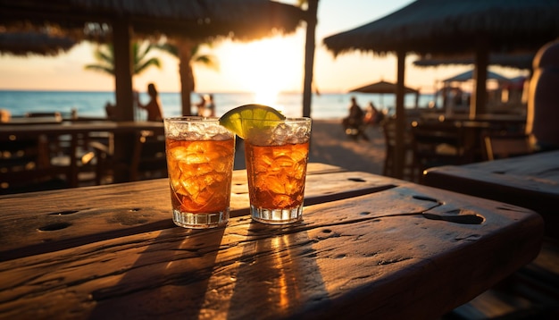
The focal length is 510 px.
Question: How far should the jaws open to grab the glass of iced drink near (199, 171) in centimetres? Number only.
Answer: 5.7

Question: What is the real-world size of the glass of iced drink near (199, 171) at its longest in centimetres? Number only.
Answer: 9.9

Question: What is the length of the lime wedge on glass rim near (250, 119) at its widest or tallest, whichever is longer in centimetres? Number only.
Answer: 5.8

